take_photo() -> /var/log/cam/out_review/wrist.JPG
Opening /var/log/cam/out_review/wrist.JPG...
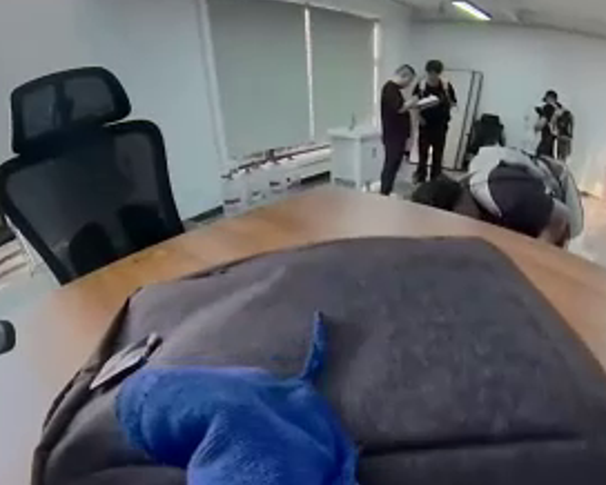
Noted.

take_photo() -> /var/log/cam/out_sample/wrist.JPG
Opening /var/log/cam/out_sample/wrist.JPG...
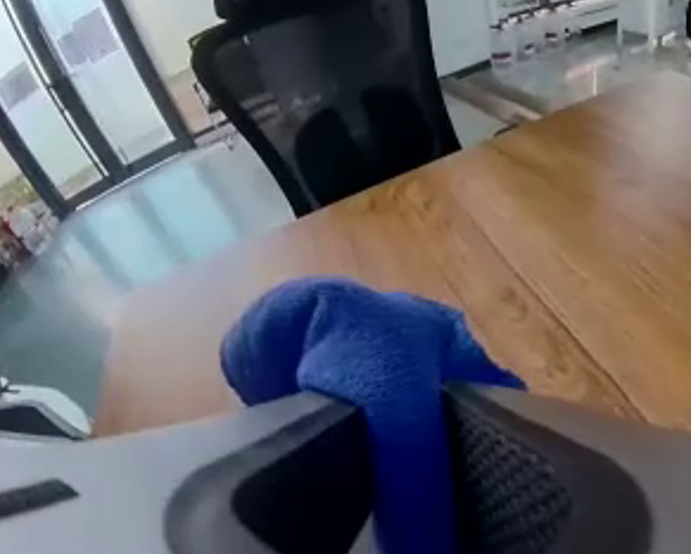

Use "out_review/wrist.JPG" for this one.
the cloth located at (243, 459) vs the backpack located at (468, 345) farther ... the backpack
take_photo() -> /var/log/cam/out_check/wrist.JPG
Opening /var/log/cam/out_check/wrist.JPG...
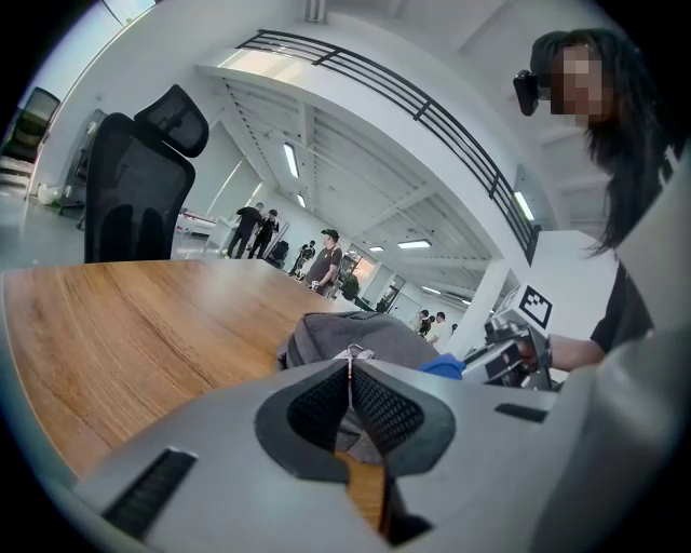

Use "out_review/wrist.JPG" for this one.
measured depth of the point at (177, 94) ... 11.8 feet
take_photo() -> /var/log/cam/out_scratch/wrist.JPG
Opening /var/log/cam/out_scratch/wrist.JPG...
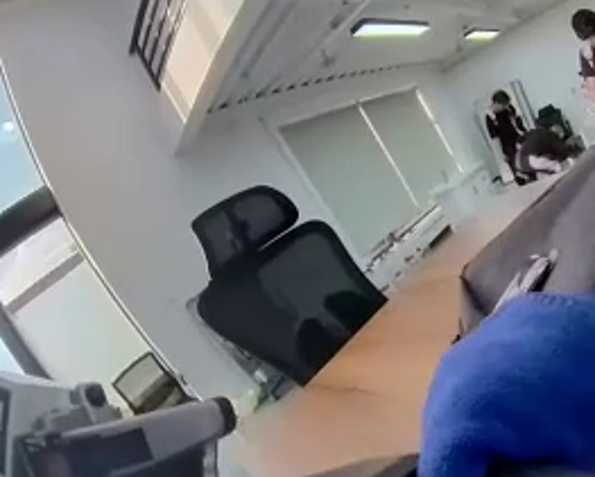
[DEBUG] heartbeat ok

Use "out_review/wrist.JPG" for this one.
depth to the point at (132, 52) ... 10.3 feet
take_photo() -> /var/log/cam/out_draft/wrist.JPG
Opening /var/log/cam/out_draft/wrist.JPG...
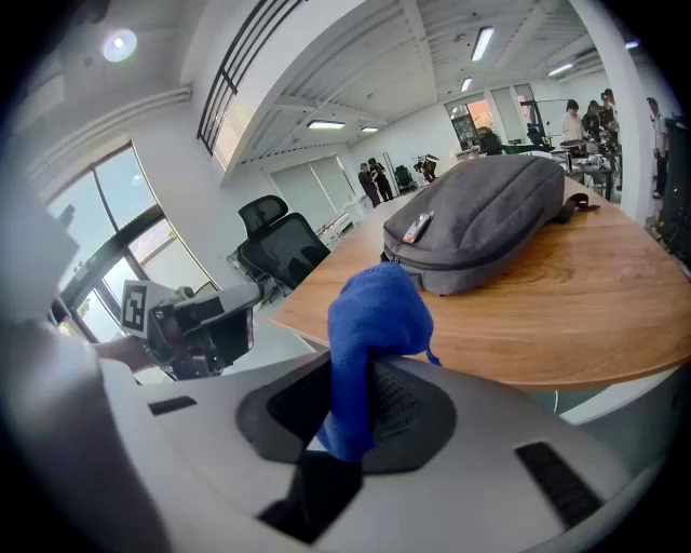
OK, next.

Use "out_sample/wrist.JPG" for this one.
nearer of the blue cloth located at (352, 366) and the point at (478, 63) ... the blue cloth located at (352, 366)
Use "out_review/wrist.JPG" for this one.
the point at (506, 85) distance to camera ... 15.9 feet
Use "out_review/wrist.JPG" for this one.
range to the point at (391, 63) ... 19.3 feet
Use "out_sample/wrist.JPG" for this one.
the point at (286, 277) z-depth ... 1.4 feet
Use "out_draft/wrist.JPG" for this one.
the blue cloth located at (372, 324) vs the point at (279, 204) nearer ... the blue cloth located at (372, 324)
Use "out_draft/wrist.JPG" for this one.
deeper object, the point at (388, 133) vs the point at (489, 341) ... the point at (388, 133)
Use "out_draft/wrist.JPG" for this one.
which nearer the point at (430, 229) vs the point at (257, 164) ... the point at (430, 229)
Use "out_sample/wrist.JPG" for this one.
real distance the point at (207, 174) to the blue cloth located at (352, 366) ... 10.6 feet
